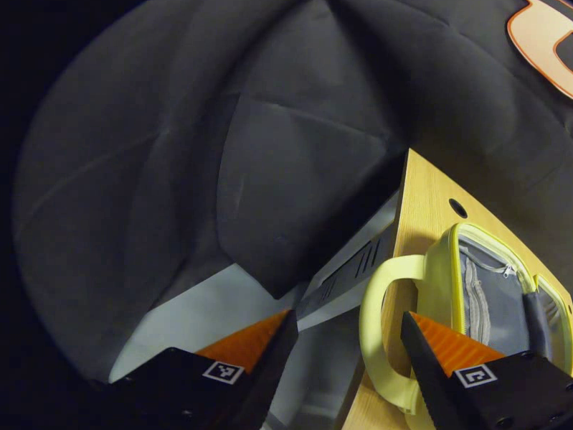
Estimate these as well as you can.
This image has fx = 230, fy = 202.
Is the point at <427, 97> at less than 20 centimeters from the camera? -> No
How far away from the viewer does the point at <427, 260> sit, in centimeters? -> Roughly 18.4 centimeters
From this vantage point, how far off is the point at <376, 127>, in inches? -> Roughly 18.7 inches
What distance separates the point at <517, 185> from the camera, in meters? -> Roughly 0.355 meters
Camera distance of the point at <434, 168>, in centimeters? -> Roughly 48.9 centimeters
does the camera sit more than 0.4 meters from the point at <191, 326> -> Yes
